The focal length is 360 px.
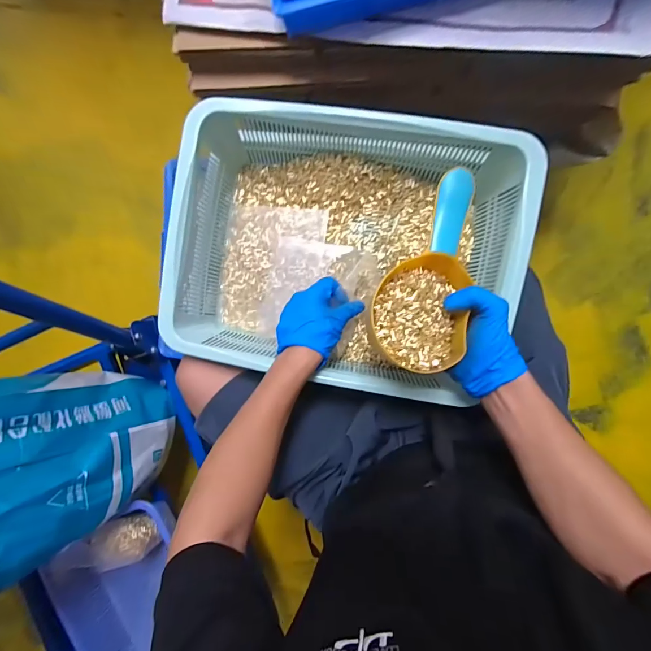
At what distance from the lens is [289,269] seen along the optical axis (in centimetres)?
51.9

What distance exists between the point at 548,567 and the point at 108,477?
1.888 feet

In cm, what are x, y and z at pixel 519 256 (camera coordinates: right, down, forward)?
(21.9, -7.6, 43.0)

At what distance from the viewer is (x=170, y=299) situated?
0.45 m

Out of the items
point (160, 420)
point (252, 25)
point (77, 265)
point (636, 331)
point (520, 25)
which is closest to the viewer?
point (520, 25)

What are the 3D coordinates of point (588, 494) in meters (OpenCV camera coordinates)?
(0.236, 0.154, 0.327)

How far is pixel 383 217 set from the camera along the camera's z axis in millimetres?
534

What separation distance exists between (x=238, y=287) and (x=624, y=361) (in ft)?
2.49

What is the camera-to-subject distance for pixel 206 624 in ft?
0.73

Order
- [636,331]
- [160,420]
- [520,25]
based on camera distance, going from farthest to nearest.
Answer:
1. [636,331]
2. [160,420]
3. [520,25]

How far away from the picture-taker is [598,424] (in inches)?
29.44

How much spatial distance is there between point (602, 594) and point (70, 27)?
1346 mm

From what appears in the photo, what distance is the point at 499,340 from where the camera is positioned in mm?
356

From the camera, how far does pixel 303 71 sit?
47.8 cm

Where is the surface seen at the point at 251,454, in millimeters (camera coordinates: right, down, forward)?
(-74, 127, 338)

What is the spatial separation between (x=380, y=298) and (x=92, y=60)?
99.2cm

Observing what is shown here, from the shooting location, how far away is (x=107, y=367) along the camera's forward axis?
65.5 centimetres

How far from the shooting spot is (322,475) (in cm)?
46.0

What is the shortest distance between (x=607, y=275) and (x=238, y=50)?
0.75 meters

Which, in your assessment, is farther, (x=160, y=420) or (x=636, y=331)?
(x=636, y=331)

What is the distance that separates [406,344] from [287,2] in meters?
0.38

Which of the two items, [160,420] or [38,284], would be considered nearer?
[160,420]
